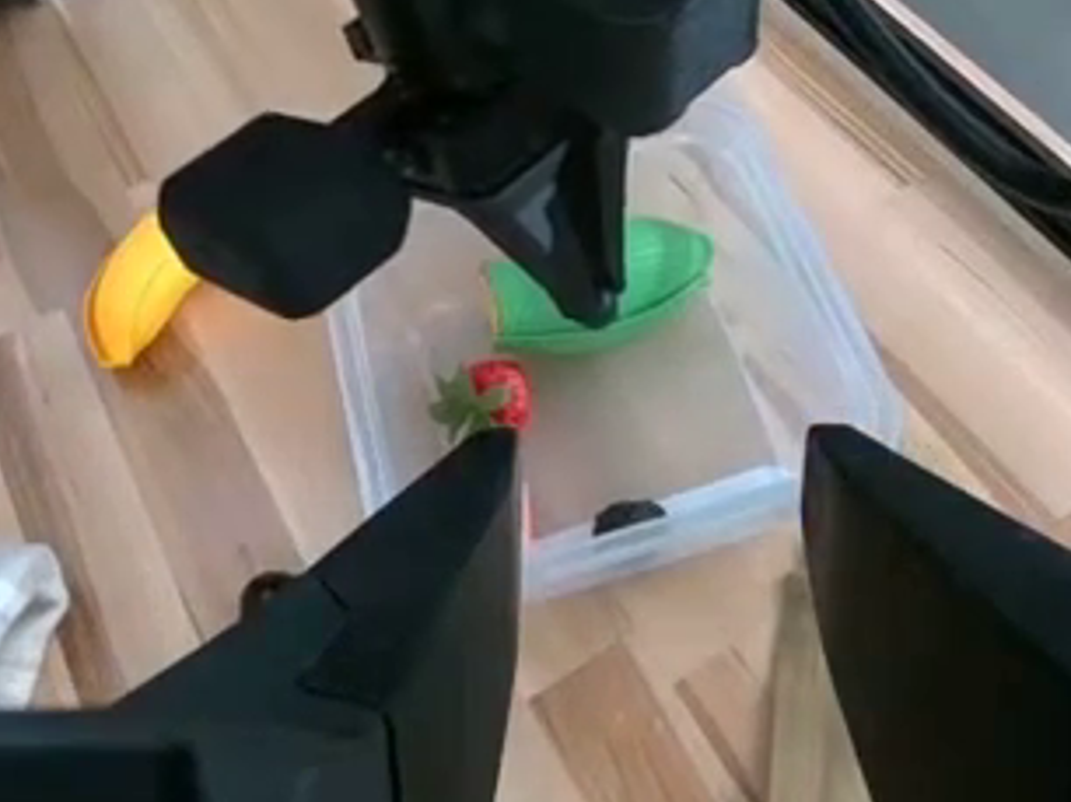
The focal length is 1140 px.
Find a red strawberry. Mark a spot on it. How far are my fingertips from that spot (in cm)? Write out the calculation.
Where the fingertips would meet: at (677, 470), depth ≈ 10.9 cm
Red strawberry: at (488, 393), depth ≈ 40.9 cm
Forward = object depth - fingertip depth = 40.9 - 10.9 = 30.0 cm
Right of the fingertips ≈ -3.9 cm
Down from the fingertips ≈ 2.4 cm
Total distance = √(forward² + right² + down²) = √(30.0² + (-3.9)² + 2.4²) = 30.3 cm
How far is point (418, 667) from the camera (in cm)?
6.3
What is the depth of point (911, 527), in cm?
8.1
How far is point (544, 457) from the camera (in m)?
0.427
